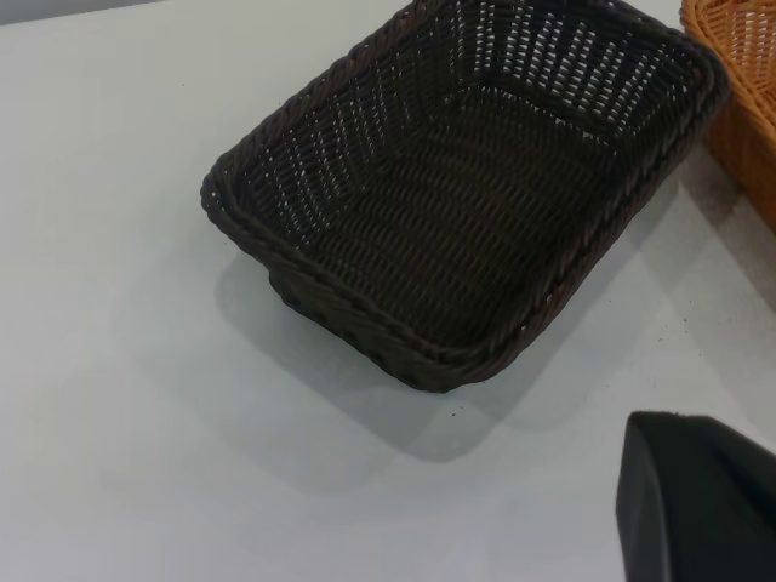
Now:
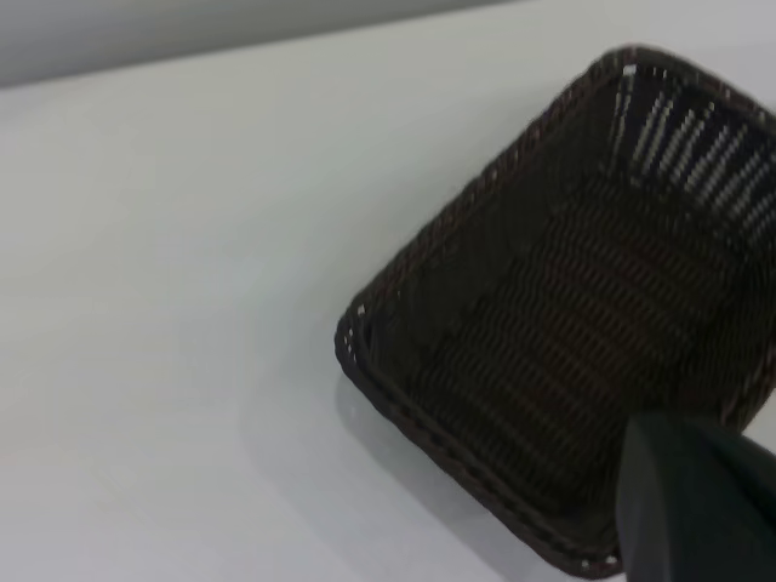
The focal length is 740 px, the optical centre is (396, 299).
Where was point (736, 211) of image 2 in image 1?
[602, 109]
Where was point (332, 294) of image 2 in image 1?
hidden
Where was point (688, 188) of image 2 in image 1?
[555, 90]
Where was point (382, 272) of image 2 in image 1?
[250, 135]
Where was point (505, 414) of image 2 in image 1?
[388, 293]
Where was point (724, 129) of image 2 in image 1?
[580, 25]
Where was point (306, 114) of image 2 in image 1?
[189, 53]
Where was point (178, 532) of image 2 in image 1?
[43, 426]
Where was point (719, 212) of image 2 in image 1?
[586, 112]
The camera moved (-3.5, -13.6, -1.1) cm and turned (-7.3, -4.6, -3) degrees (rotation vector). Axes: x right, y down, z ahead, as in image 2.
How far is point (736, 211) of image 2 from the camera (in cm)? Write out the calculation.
In image 1: (602, 109)
Lens distortion: small
Corrected for the turn = (602, 109) rotated by (7.3, 4.6, 3) degrees = (691, 11)
Disparity in y = 11 − 211 = -200 px
Pixels from centre = 11 − 299 = -288 px
Depth = (focal length × move down − pixels from centre × move ahead) ÷ disparity = (740 × (-13.6) − (-288) × (-1.1)) ÷ (-200) = (-10064 − 316.8) ÷ (-200) = -10380.8 ÷ (-200) = 51.9 cm
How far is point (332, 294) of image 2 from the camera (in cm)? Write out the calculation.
In image 1: hidden, so can't triangulate
Estimated depth ≈ 53.0 cm
